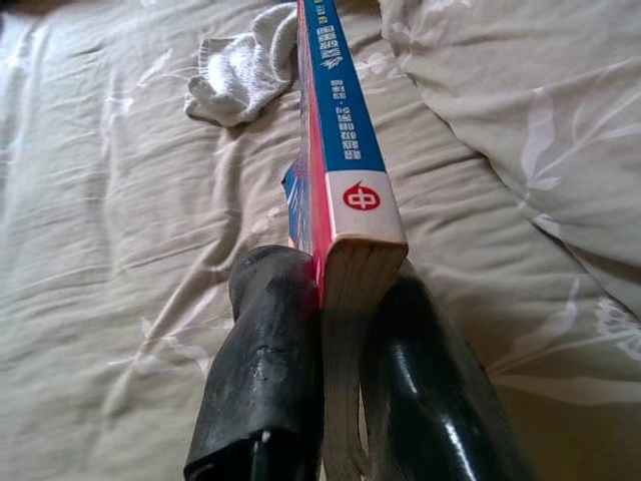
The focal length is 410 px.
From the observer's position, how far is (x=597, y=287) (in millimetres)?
270

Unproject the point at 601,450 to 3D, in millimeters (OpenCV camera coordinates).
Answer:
(165, 122, 226)

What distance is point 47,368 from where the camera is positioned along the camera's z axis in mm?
361

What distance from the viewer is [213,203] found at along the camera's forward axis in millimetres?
417

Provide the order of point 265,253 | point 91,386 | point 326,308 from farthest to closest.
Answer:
point 91,386, point 265,253, point 326,308

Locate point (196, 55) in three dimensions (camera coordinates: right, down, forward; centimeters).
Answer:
(-16.4, -25.3, 55.4)

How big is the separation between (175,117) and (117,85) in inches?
5.52

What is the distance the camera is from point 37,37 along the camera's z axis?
27.67 inches

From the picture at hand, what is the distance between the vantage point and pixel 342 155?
72 mm

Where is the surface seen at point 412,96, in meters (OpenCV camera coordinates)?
(0.102, -0.148, 0.416)

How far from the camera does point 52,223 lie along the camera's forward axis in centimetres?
45.8

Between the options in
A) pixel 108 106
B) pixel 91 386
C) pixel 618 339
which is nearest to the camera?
pixel 618 339

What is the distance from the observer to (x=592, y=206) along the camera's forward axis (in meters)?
0.241

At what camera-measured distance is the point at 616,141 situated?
23.5 centimetres

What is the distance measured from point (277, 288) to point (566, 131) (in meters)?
0.269

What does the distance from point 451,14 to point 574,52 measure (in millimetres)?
126

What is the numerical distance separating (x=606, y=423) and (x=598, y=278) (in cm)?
8.9

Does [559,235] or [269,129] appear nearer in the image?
[559,235]

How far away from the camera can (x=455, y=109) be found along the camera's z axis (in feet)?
1.149

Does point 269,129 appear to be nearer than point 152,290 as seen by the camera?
No

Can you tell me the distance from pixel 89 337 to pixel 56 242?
139mm

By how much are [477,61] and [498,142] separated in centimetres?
7.7

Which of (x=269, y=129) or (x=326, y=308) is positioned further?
(x=269, y=129)
